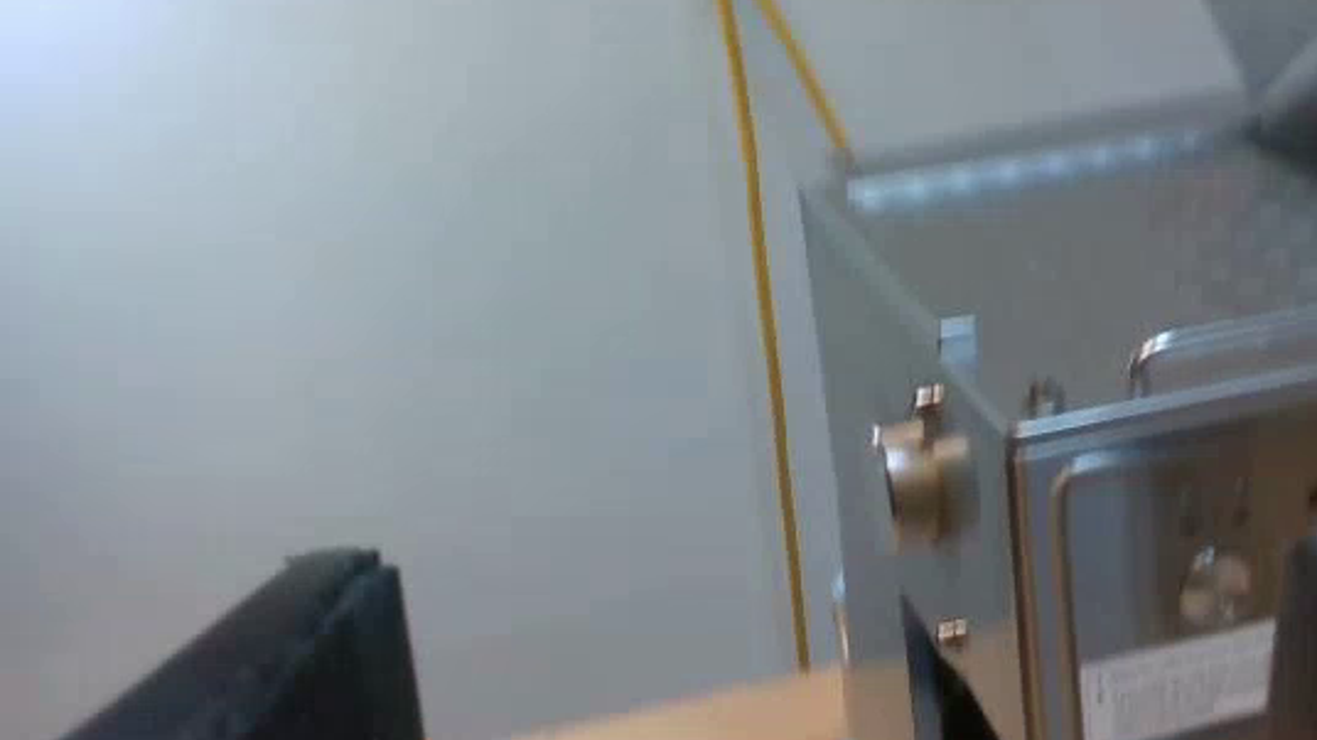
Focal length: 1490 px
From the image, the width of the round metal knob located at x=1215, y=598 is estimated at 17 mm.
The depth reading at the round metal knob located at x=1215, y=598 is 359 mm.
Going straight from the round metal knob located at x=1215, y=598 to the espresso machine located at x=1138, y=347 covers 63 mm.
